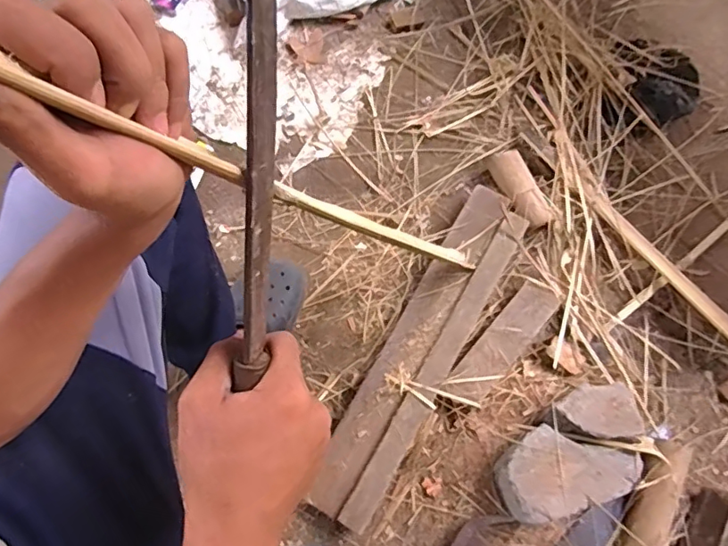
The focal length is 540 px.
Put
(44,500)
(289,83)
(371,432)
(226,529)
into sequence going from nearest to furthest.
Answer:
(226,529) → (44,500) → (371,432) → (289,83)

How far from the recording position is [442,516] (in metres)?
0.80

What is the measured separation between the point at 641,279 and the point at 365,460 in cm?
52.6

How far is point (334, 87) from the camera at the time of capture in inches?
39.14

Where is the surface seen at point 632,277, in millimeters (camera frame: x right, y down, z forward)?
(419, 8, 915)

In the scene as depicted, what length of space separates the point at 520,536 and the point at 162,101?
0.79 m

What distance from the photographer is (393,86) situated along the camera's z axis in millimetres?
1001

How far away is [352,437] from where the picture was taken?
77.9cm

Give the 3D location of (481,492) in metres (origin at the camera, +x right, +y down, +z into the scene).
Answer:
(0.166, 0.320, 0.805)

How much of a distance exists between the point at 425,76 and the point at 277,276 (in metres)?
0.48

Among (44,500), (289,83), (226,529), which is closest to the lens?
(226,529)

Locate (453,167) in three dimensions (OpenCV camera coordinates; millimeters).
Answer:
(151, -184, 964)

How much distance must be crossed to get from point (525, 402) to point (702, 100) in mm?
608

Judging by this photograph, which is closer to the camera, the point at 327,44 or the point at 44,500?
the point at 44,500

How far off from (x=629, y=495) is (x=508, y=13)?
2.674 ft

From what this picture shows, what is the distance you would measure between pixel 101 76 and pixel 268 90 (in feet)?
0.30

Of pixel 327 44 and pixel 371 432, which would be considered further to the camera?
pixel 327 44

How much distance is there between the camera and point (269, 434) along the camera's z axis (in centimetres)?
27.5

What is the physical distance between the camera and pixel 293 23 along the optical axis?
40.18 inches

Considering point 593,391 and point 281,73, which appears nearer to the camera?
point 593,391

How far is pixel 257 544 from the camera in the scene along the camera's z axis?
273mm

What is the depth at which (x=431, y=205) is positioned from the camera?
94.5 cm

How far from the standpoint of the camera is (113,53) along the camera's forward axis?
185mm
